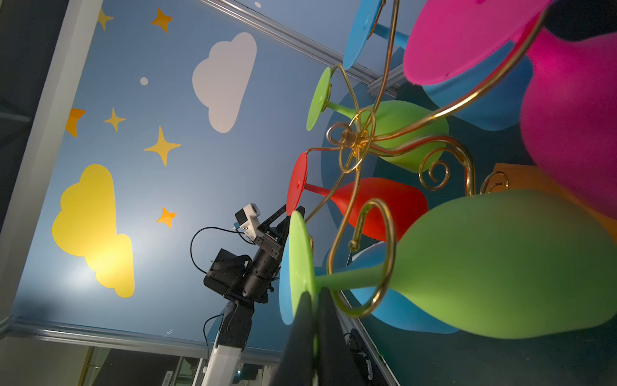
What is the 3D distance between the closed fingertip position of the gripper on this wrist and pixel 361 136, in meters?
0.137

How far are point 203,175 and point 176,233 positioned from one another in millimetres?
198

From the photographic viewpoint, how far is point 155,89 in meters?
0.663

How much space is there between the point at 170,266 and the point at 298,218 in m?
0.792

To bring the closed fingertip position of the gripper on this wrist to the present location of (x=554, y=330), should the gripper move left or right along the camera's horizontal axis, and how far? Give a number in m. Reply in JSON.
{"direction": "right", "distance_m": 0.118}

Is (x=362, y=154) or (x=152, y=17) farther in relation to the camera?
(x=152, y=17)

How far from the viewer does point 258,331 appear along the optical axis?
0.802 metres

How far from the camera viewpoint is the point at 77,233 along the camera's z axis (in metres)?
0.646

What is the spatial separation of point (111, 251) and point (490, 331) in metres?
0.918

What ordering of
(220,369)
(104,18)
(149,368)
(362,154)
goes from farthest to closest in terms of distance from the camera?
(149,368), (104,18), (220,369), (362,154)

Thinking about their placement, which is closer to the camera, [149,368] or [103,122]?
[103,122]

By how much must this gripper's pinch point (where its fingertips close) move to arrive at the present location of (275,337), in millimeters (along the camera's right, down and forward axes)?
(-131, 516, 724)

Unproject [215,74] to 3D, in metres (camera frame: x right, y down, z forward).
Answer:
(-0.309, -0.313, 0.698)

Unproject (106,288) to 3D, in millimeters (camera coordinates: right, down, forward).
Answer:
(-641, 325, 676)

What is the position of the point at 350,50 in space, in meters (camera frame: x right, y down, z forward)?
(0.039, -0.116, 0.211)

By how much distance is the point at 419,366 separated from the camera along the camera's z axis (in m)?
0.418

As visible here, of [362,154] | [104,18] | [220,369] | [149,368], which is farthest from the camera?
[149,368]

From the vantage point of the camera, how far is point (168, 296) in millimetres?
723

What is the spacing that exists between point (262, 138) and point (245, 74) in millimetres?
202

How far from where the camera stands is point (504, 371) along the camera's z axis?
0.298 meters

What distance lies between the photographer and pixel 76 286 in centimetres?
65.7

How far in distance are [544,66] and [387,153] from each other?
0.112 m

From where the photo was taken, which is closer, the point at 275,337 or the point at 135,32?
the point at 135,32

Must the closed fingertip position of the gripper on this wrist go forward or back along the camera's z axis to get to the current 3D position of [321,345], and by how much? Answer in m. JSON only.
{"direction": "back", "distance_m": 0.029}

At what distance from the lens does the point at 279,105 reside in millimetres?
754

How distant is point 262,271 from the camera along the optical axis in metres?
0.453

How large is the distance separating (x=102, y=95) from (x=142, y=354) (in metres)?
0.827
